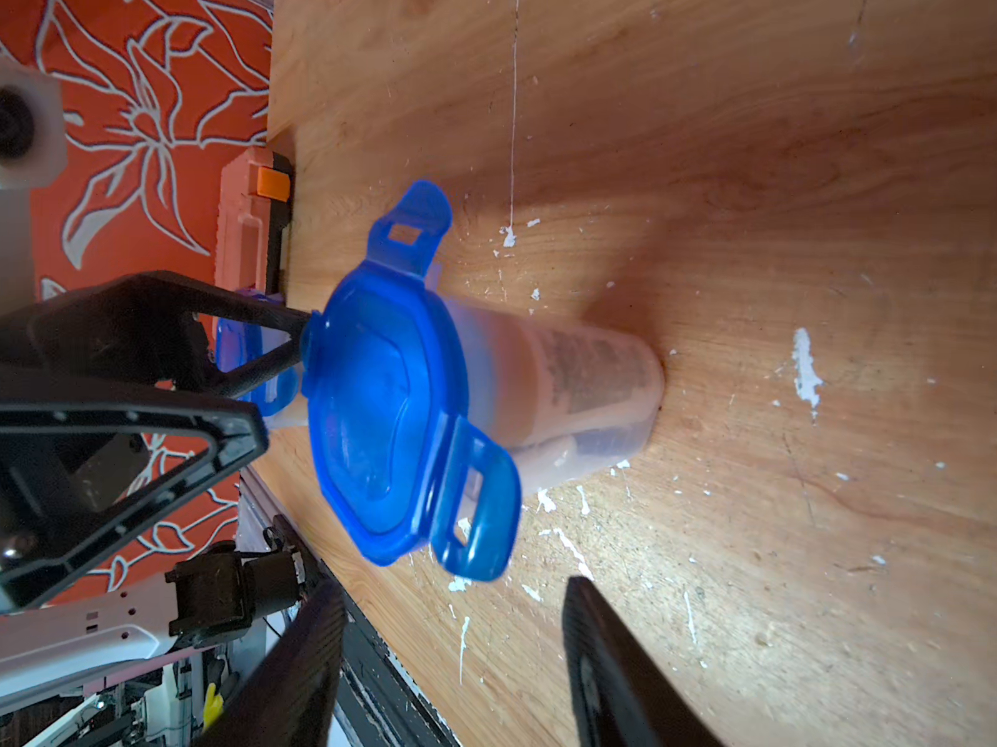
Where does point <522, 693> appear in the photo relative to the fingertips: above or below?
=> Below
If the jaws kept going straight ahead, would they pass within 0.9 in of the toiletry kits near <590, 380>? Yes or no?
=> No
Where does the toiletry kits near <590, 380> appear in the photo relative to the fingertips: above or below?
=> Above
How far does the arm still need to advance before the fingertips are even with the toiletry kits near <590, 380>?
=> Roughly 81 mm
